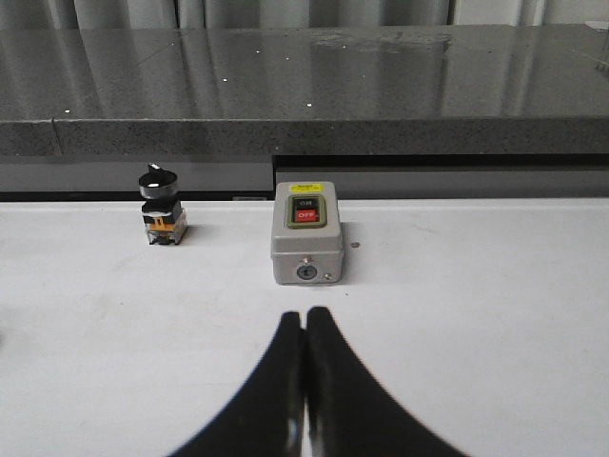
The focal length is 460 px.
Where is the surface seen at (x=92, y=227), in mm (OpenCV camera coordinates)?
(-218, 9, 474)

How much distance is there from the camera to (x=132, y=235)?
456 millimetres

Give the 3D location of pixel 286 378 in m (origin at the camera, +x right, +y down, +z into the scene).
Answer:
(-0.004, 0.028, 0.081)

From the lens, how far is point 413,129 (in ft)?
1.482

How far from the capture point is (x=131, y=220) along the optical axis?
482 mm

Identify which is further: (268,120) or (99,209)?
(99,209)

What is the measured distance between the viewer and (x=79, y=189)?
20.27 inches

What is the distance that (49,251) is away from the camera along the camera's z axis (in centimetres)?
43.6

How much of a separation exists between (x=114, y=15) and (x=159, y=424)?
0.926 meters

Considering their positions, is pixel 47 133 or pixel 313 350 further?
pixel 47 133

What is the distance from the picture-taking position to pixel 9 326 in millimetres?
351

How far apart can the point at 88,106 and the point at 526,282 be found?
461mm

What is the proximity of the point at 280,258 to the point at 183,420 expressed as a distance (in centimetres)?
13.5

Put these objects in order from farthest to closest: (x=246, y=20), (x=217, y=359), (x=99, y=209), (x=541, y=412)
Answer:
(x=246, y=20)
(x=99, y=209)
(x=217, y=359)
(x=541, y=412)

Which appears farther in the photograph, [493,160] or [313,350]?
[493,160]

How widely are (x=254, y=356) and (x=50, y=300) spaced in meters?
0.181

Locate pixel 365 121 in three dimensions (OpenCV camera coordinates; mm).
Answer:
(56, -94, 450)

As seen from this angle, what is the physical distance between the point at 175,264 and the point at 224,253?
0.043 metres

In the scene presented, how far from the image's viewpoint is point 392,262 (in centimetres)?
40.3

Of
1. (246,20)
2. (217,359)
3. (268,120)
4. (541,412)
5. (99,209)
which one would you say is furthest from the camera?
(246,20)

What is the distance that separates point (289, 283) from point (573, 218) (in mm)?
290

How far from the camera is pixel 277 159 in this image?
1.603 feet

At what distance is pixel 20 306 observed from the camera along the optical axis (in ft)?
1.215
